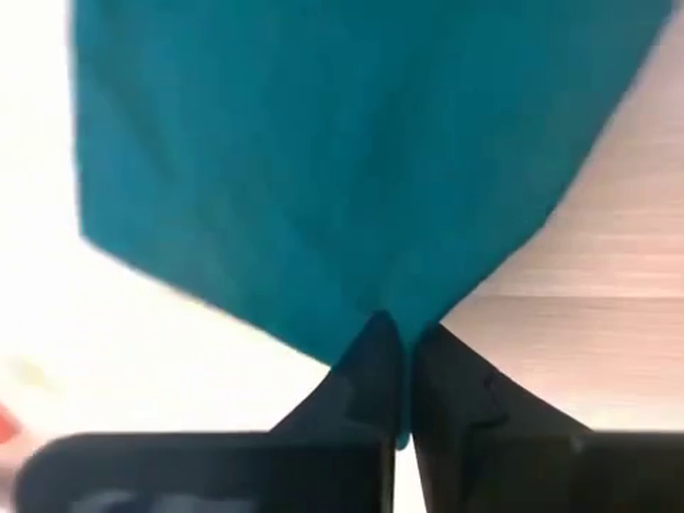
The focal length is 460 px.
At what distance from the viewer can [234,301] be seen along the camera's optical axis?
0.137m

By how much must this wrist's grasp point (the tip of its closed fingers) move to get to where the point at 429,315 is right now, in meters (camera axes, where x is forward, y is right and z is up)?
(0.007, 0.007, 0.003)

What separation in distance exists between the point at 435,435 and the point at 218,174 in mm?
84

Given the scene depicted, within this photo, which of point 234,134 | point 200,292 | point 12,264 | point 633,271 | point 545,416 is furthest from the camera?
point 12,264

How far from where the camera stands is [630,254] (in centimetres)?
9.1

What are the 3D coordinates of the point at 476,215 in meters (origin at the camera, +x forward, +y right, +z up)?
(0.103, 0.031, 0.009)

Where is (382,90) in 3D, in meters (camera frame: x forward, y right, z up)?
(0.100, 0.009, 0.036)

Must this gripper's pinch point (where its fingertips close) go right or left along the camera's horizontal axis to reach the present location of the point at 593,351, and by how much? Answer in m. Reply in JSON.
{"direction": "right", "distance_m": 0.040}

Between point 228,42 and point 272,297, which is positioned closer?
point 228,42

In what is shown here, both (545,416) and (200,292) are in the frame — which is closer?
(545,416)

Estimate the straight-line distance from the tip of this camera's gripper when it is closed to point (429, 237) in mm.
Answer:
23

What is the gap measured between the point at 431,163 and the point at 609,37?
4.1cm

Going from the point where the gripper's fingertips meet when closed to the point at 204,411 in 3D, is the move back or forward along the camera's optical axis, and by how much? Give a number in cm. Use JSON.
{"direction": "forward", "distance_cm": 5.1}

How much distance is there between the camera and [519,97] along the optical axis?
0.297 ft

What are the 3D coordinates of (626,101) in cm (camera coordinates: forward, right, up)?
(8.2, 5.3, 2.9)

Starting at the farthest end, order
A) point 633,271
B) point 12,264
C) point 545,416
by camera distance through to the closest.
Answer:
1. point 12,264
2. point 633,271
3. point 545,416

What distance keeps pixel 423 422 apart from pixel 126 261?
10.7cm

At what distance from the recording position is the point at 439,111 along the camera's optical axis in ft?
0.319

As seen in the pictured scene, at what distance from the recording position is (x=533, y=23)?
0.085m

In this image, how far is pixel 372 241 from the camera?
0.115 m

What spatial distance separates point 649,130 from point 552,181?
1.9 cm

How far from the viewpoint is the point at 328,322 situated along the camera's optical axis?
129 mm

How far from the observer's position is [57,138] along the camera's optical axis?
0.445 feet

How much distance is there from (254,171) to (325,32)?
0.038m

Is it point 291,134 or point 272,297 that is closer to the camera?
point 291,134

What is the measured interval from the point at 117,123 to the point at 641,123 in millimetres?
125

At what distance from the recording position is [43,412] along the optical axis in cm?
19.8
